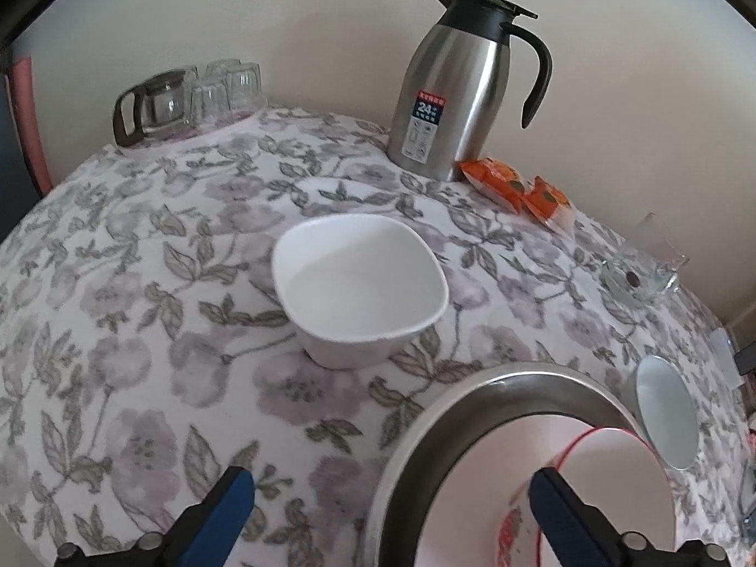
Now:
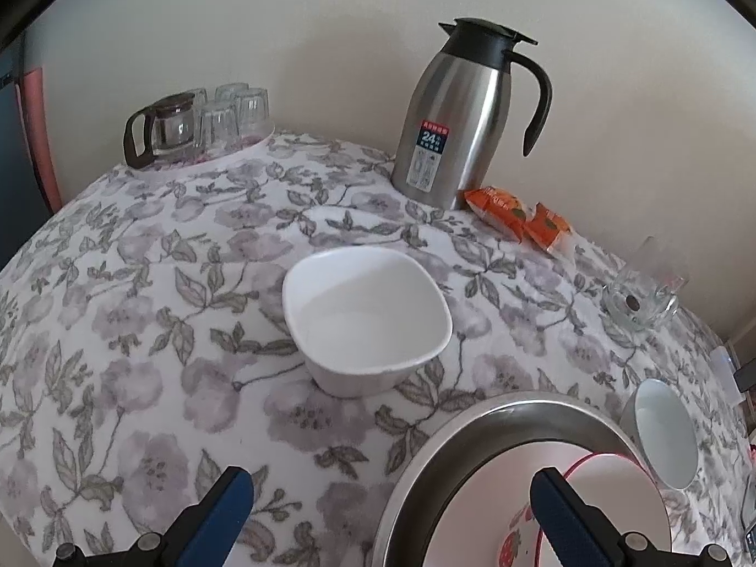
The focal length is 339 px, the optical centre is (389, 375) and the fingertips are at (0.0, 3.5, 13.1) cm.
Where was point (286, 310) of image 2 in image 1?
[276, 279]
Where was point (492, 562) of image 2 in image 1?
[491, 541]
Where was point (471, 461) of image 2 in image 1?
[467, 434]
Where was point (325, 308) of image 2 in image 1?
[316, 277]
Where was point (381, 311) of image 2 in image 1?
[375, 280]
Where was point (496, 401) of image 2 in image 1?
[493, 372]
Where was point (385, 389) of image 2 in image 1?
[379, 360]
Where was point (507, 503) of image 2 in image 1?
[506, 478]
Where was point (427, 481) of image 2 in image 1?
[422, 458]
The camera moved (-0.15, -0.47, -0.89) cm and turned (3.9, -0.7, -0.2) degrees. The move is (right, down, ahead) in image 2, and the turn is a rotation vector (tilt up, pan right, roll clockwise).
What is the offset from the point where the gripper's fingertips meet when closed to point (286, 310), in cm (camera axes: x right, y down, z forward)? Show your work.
In image 1: (276, 279)
Lens distortion: small
Corrected for the turn = (276, 279) rotated by (-3.9, 0.7, 0.2) degrees = (283, 303)
Shift in y = 303 − 310 = -7 px, too small to triangulate
Estimated depth ≈ 20.3 cm
Right of the camera ≈ -6.4 cm
Down from the camera ≈ -4.1 cm
From the fingertips = (right, down, depth) − fingertips = (-6.4, -4.1, 20.3) − (0.0, 3.5, 13.1) = (-6.4, -7.6, 7.2) cm
Would the fingertips close on that exact spot? no
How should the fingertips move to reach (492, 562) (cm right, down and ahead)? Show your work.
In image 1: (491, 541)
Lens distortion: too large to triangulate
Estimated depth ≈ 15.7 cm
Right of the camera ≈ 5.6 cm
Down from the camera ≈ 10.2 cm
From the fingertips = (right, down, depth) − fingertips = (5.6, 10.2, 15.7) − (0.0, 3.5, 13.1) = (5.6, 6.7, 2.6) cm
Would the fingertips close on that exact spot? no
